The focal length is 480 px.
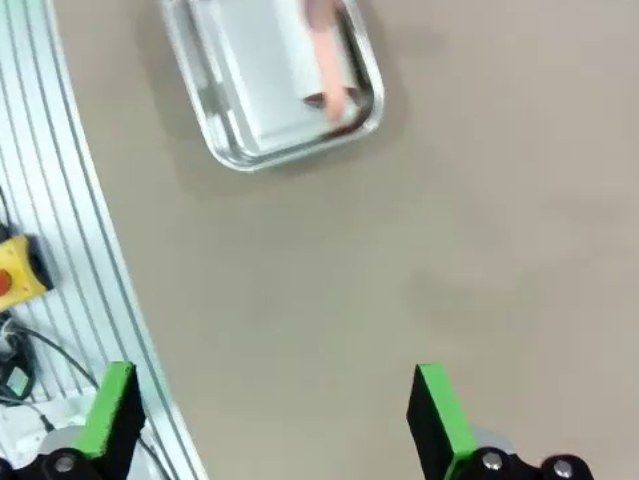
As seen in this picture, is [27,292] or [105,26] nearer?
[105,26]

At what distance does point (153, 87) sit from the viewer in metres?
0.38

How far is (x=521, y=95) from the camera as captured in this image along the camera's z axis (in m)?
0.37

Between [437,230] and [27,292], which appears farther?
[27,292]

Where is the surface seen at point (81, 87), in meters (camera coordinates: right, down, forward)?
(-0.211, -0.139, 0.382)

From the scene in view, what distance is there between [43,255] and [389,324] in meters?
0.45

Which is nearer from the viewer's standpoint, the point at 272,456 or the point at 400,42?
the point at 400,42

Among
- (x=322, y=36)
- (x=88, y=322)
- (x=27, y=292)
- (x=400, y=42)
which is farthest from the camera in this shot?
(x=88, y=322)

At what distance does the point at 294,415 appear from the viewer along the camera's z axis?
42.1cm

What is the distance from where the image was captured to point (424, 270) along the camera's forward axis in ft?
1.31

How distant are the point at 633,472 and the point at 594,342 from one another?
0.20 metres

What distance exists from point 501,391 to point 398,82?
0.29 metres

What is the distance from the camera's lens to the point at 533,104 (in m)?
0.38

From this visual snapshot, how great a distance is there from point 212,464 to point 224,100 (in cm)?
34.1

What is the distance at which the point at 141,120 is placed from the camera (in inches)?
15.19

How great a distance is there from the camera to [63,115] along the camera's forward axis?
20.90 inches

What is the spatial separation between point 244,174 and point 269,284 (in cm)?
9.5

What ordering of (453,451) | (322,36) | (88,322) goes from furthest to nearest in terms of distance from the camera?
(88,322) → (322,36) → (453,451)

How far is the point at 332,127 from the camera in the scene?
37.8cm

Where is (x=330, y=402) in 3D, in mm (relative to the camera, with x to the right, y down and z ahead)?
(12, 145, 419)

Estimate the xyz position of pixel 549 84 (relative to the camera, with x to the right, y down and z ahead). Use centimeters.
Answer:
(20.0, -13.4, 37.1)

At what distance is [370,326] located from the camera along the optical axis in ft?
1.33

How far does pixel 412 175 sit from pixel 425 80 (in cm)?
7.9
